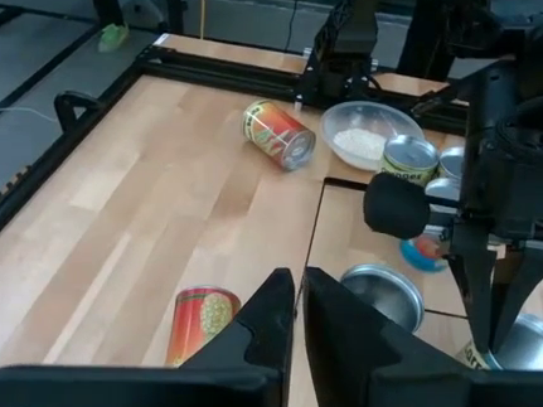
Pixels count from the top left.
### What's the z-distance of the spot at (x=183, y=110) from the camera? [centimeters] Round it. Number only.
71

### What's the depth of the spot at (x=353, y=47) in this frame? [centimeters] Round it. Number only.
64

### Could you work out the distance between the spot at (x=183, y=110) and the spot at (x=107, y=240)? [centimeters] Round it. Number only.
30

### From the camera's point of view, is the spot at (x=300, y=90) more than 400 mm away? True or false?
True

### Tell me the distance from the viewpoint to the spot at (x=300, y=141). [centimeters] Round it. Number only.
60

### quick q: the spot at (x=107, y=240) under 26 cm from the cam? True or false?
False

